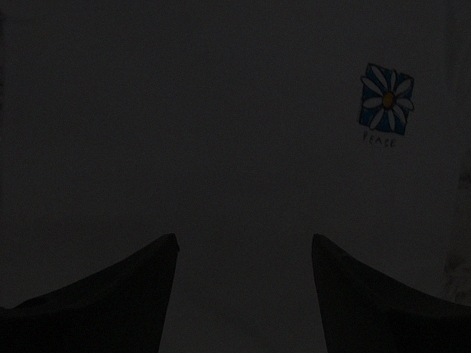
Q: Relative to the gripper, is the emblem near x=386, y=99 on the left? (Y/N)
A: N
